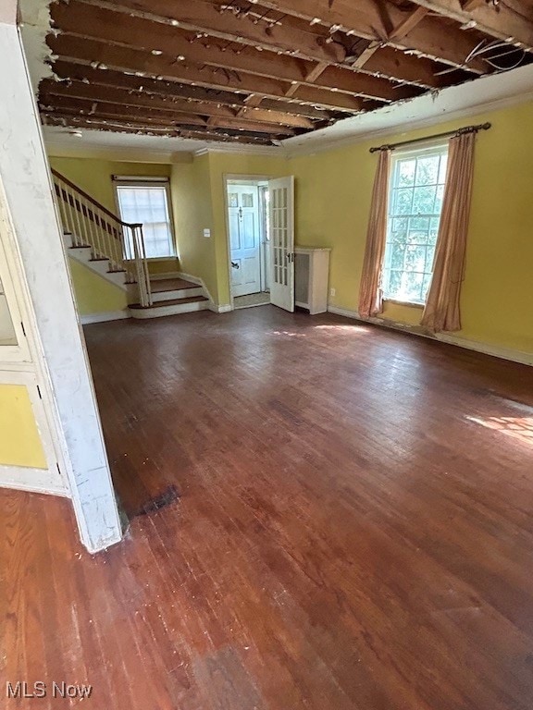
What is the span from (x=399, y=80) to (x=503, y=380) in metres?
2.86

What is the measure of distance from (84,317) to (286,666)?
5988 mm

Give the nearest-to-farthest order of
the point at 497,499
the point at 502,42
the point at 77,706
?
the point at 77,706
the point at 497,499
the point at 502,42

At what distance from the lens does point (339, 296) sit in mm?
6254

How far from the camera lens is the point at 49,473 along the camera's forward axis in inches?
85.4

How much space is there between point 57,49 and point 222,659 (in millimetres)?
3558

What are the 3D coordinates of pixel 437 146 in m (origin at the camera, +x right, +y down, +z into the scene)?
(2.01, -2.46, 4.43)

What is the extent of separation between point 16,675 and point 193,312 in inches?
225

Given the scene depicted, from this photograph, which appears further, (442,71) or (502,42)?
(442,71)

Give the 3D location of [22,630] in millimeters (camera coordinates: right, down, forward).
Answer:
(-975, 1101, 1505)

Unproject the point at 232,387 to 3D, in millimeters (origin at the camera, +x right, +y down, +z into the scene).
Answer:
(-333, 324, 3709)

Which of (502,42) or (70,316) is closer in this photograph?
(70,316)

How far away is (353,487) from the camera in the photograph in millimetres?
2279

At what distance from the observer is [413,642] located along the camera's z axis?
56.4 inches

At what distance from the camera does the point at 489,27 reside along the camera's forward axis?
232 centimetres

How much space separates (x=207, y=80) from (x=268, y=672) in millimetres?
3804

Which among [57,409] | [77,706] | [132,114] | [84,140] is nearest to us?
[77,706]

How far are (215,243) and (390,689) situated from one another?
6.01 m

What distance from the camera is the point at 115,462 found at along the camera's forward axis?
2.59 m

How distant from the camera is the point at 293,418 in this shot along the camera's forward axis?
3.12 metres

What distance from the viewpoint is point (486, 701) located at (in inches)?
49.1

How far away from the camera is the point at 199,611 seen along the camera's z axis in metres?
1.57

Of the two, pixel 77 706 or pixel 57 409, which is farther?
pixel 57 409
